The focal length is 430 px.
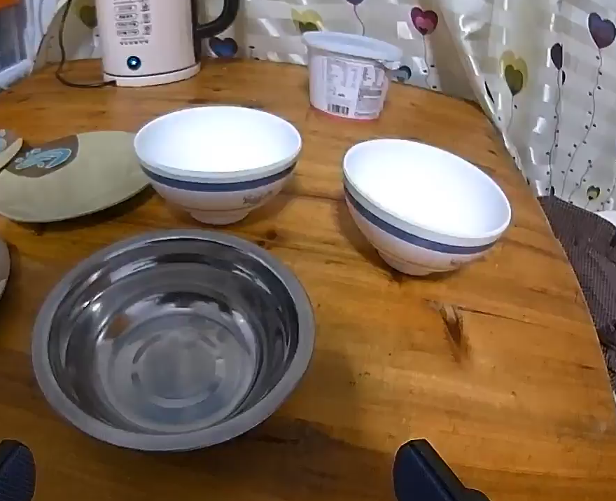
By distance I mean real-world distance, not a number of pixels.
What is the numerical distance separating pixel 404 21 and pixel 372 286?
574 millimetres

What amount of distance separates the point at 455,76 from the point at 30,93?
694mm

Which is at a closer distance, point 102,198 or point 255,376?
point 255,376

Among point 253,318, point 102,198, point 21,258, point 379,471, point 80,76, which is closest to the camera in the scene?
point 379,471

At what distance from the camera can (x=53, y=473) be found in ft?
0.49

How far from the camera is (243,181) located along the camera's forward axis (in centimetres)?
24.8

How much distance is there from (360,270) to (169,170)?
0.14 m

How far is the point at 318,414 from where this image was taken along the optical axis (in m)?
0.20

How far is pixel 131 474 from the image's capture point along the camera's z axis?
160 millimetres

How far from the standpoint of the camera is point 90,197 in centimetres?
30.2

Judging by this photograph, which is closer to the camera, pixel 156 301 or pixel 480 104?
pixel 156 301

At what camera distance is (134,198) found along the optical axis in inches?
12.63

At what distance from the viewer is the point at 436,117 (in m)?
0.56

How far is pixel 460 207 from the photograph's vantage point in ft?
0.97

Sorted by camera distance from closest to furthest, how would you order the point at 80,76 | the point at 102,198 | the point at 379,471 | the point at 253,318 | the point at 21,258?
1. the point at 379,471
2. the point at 253,318
3. the point at 21,258
4. the point at 102,198
5. the point at 80,76

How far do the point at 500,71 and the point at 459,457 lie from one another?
69.1 cm

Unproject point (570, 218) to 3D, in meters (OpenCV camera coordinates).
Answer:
(0.488, -0.076, 0.687)

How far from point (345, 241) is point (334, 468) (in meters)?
0.17

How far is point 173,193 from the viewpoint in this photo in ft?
0.84

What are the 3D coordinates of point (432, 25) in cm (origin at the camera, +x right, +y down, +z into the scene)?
(23.0, -38.6, 64.9)

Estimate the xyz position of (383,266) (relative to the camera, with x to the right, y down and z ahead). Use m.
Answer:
(0.052, 0.010, 0.293)

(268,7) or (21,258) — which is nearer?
(21,258)

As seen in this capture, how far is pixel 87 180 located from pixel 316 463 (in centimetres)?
28.6
